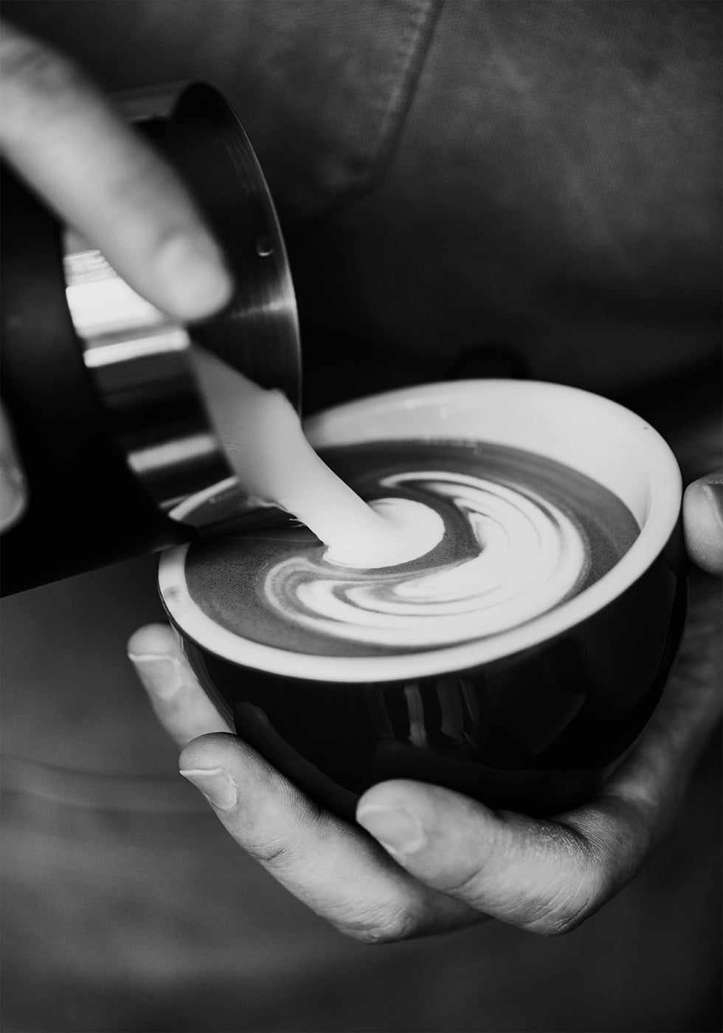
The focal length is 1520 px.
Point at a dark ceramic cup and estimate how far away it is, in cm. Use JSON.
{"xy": [482, 686], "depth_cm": 27.0}
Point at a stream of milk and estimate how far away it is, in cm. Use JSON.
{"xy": [308, 475], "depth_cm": 32.0}
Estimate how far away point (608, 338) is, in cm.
42.0
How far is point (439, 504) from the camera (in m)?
0.353
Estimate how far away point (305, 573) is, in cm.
32.6
